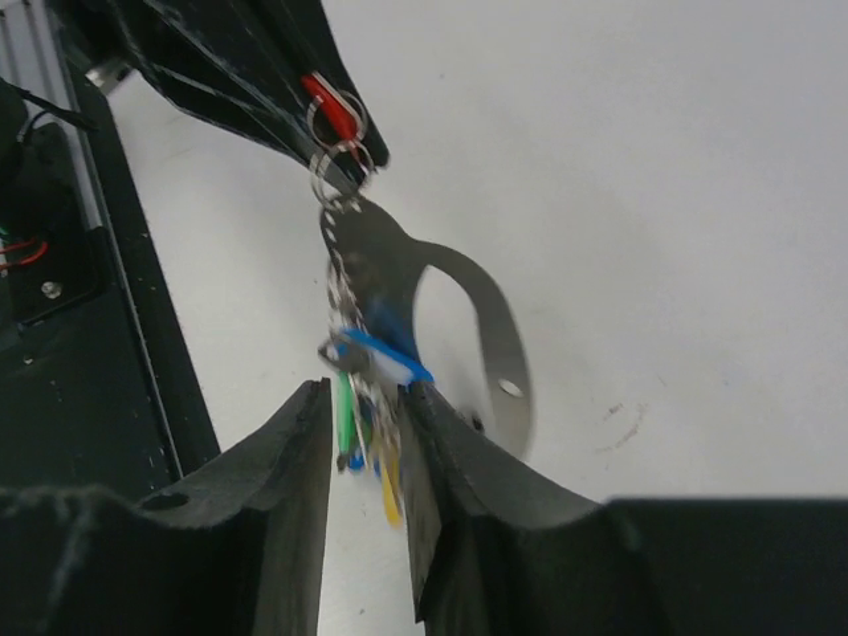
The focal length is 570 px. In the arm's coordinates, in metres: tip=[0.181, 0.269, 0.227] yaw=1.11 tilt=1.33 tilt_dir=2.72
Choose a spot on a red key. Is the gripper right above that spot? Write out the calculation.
Red key: pixel (333, 106)
Going straight down, the gripper lands at: (428, 504)
Offset right in the image ≈ -0.010 m
Offset up in the image ≈ 0.092 m
Image right, in the arm's axes = (cos(yaw), sin(yaw)) = (cos(1.11), sin(1.11)) = (0.445, 0.896)
Image up, in the arm's axes = (-sin(yaw), cos(yaw)) = (-0.896, 0.445)
Move = offset right * image right + offset up * image up = -0.010 * (0.445, 0.896) + 0.092 * (-0.896, 0.445) = (-0.087, 0.032) m
New position = tip + move = (0.181, 0.269) + (-0.087, 0.032) = (0.094, 0.301) m
Length of the move = sqrt((-0.087)^2 + 0.032^2) = 0.093 m
Lined up (within 0.02 m)? 0.093 >= 0.02, so no
